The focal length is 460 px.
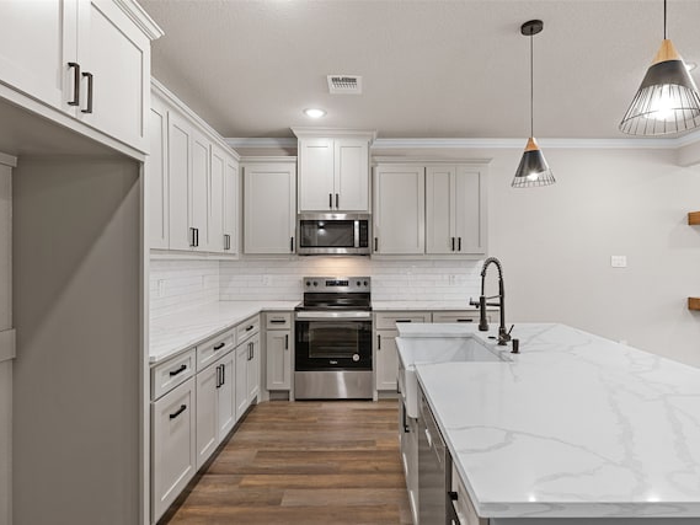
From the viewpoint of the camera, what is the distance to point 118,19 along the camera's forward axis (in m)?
1.71

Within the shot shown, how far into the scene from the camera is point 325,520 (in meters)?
2.32

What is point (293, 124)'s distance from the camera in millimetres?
4296

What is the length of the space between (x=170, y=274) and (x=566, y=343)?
2938 millimetres

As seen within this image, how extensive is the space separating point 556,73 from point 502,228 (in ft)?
6.43

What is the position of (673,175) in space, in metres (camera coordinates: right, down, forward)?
(3.45, -0.93, 4.73)

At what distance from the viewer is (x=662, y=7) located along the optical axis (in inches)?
90.3

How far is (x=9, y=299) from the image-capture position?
1.89 meters

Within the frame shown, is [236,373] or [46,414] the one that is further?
[236,373]

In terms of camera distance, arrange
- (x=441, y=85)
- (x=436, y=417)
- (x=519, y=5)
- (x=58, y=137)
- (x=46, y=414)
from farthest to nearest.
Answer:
(x=441, y=85)
(x=519, y=5)
(x=46, y=414)
(x=58, y=137)
(x=436, y=417)

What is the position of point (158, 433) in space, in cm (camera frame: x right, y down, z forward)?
(-89, 80, 216)

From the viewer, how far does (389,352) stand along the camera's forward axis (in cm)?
427

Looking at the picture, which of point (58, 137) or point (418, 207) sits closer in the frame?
point (58, 137)

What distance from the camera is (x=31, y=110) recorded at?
50.3 inches

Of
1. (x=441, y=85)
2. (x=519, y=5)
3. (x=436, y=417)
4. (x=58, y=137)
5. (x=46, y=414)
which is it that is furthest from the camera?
(x=441, y=85)

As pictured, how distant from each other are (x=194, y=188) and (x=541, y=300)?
11.8 feet

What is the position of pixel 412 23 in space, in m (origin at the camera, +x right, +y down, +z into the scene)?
(0.35, -1.31, 2.48)

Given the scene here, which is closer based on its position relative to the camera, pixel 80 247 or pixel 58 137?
pixel 58 137

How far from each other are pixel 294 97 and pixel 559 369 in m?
2.84

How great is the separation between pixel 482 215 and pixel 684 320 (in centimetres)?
248

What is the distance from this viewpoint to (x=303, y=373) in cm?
427

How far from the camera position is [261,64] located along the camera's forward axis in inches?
119

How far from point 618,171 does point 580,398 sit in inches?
170
